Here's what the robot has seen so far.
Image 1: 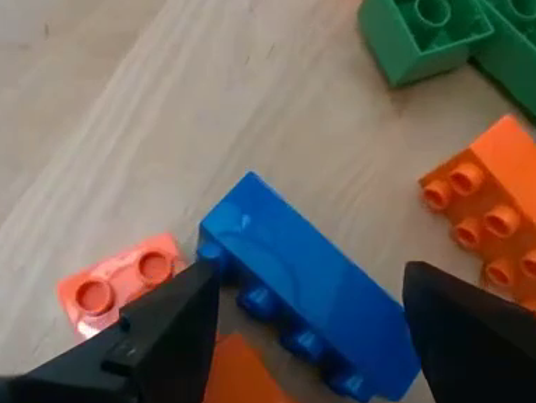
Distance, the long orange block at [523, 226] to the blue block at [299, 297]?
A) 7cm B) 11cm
A
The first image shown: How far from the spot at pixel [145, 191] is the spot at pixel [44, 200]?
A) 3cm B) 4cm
A
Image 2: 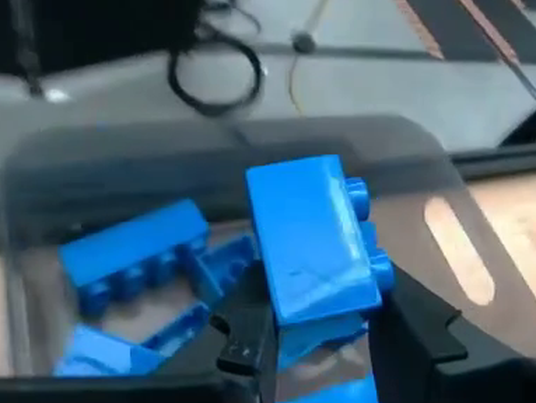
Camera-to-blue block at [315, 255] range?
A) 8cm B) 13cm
A
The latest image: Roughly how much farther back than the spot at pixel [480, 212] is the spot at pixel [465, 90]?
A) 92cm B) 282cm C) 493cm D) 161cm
D
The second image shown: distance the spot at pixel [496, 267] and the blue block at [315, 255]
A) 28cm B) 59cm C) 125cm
A
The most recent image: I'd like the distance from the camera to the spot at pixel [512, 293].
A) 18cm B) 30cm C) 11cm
B
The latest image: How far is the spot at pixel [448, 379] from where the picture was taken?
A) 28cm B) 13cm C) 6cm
C
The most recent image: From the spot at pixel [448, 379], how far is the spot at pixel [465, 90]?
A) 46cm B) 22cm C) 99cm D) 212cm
D
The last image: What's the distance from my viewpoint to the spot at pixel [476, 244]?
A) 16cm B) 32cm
B
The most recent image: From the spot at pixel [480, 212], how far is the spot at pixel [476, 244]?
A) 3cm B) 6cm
A
